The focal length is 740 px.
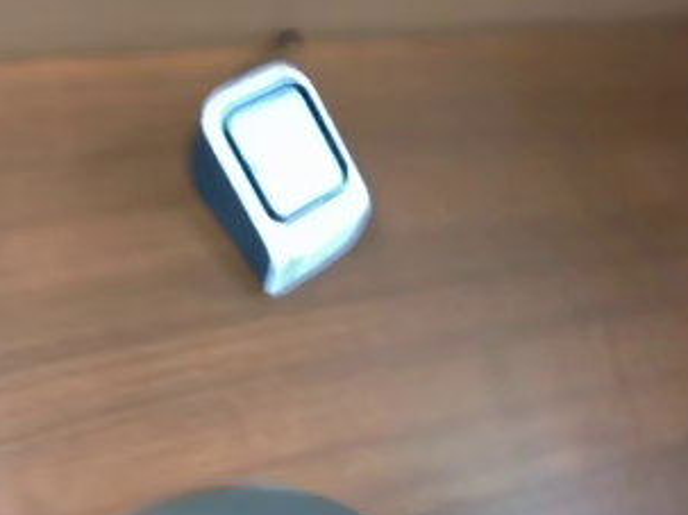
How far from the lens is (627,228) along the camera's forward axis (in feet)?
2.18

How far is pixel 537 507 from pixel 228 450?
0.727ft

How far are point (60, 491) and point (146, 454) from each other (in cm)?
5.6

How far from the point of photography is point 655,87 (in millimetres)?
753

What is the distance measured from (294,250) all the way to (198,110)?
0.520 ft

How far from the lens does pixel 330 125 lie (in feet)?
1.63

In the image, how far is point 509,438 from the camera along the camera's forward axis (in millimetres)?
536

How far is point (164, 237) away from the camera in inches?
19.95

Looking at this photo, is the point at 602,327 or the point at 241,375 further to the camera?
the point at 602,327

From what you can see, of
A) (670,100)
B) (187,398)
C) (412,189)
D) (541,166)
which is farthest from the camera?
(670,100)

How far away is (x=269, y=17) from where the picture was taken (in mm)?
595

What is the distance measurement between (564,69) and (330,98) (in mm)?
243

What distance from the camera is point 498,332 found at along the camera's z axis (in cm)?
57.1

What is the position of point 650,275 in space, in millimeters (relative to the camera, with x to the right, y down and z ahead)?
(253, 17, 650)

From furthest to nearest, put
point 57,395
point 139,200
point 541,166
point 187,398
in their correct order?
point 541,166, point 139,200, point 187,398, point 57,395

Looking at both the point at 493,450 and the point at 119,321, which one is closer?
the point at 119,321

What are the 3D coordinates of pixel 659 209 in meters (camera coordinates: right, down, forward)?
(0.272, -0.040, 0.685)

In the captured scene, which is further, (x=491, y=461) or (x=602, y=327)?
(x=602, y=327)

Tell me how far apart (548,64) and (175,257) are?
40.6 centimetres

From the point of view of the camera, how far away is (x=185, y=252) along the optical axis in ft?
1.66

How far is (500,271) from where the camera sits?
23.46 inches

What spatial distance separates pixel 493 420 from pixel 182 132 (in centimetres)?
31.0

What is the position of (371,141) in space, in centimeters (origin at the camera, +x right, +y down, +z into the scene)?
(2.0, -9.2, 60.6)
